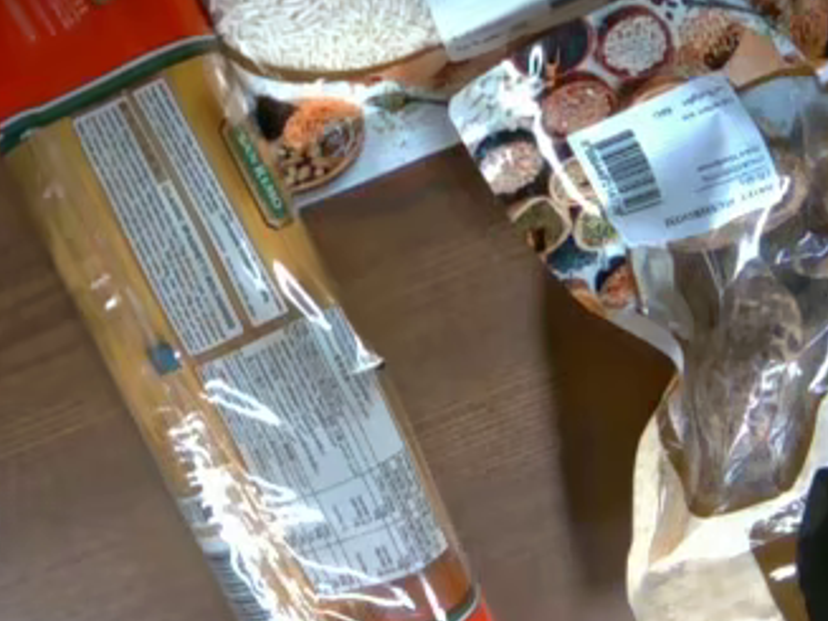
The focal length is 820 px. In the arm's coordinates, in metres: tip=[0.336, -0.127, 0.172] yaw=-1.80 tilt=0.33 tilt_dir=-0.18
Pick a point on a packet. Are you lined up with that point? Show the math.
Packet: at (115, 107)
Going straight down, the gripper lands at: (411, 254)
Error right in the picture ≈ -0.080 m
Error up in the picture ≈ 0.047 m
Picture right, in the arm's axes = (cos(yaw), sin(yaw)) = (cos(-1.80), sin(-1.80)) = (-0.227, -0.974)
Picture up, in the arm's axes = (-sin(yaw), cos(yaw)) = (0.974, -0.227)
Move = error right × picture right + error up × picture up = -0.080 × (-0.227, -0.974) + 0.047 × (0.974, -0.227) = (0.064, 0.067) m
Target = tip + move = (0.336, -0.127) + (0.064, 0.067) = (0.400, -0.060) m
Length of the move = √(0.064² + 0.067²) = 0.093 m
Lined up (within 0.02 m)? 0.093 ≥ 0.02, so no
